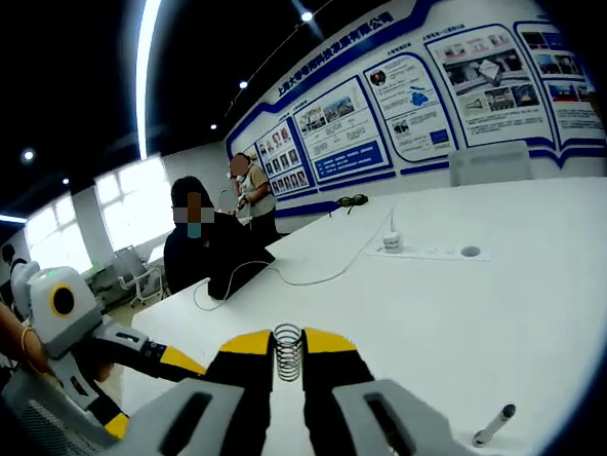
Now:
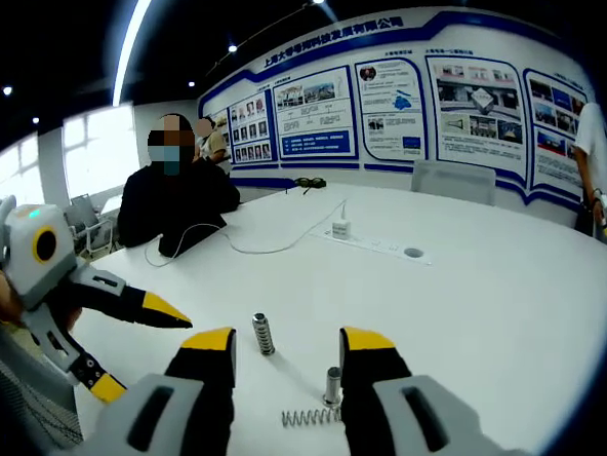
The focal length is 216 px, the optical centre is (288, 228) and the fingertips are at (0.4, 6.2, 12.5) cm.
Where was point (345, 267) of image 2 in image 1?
[404, 283]
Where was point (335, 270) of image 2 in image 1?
[395, 288]
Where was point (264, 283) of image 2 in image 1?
[322, 315]
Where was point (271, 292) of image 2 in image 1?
[333, 321]
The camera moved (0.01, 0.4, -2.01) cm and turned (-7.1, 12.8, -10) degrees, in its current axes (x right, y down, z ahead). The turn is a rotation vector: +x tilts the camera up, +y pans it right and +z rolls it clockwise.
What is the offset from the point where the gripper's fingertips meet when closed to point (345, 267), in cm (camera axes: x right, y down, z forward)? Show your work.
Same point in image 1: (404, 283)
Lens distortion: too large to triangulate
Depth by eye ≈ 37.0 cm
Right of the camera ≈ 10.0 cm
Down from the camera ≈ 6.9 cm
From the fingertips = (right, down, depth) − fingertips = (10.0, 6.9, 37.0) − (0.4, 6.2, 12.5) = (9.6, 0.7, 24.5) cm
Would closing now pinch that exact spot? no
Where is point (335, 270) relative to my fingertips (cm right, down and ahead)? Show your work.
Same point in image 1: (395, 288)
Lens distortion: too large to triangulate
Depth by eye ≈ 36.5 cm
Right of the camera ≈ 8.2 cm
Down from the camera ≈ 7.3 cm
From the fingertips = (right, down, depth) − fingertips = (8.2, 7.3, 36.5) − (0.4, 6.2, 12.5) = (7.8, 1.1, 24.0) cm
Would closing now pinch that exact spot? no
